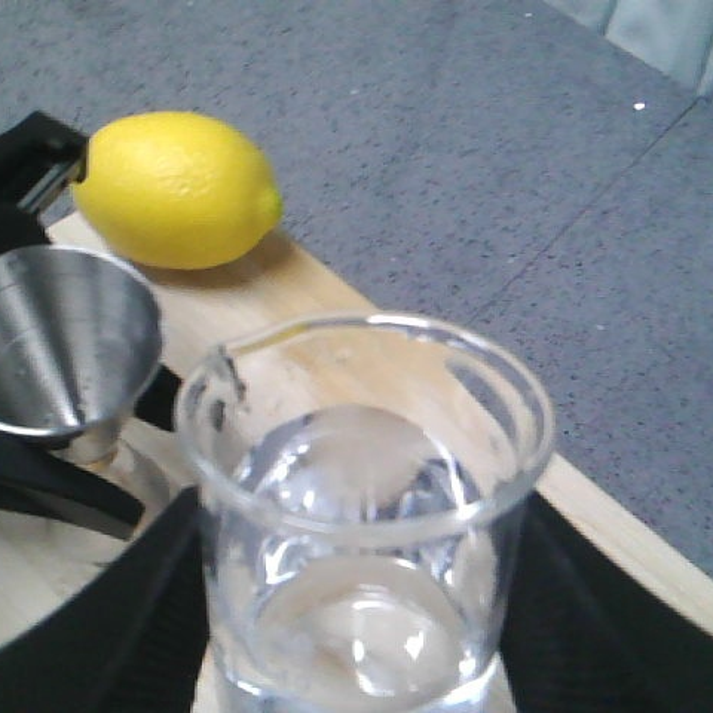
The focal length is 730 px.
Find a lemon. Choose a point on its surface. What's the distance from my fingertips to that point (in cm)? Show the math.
Where the fingertips would meet: pixel (369, 538), depth ≈ 11.7 cm
Lemon: pixel (178, 192), depth ≈ 27.8 cm
Forward = object depth - fingertip depth = 27.8 - 11.7 = 16.1 cm
Right of the fingertips ≈ -7.2 cm
Down from the fingertips ≈ -8.8 cm
Straight-line distance = √(forward² + right² + down²) = √(16.1² + (-7.2)² + (-8.8)²) = 19.7 cm
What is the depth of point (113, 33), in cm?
43.3
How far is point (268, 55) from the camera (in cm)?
44.7
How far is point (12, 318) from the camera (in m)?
0.163
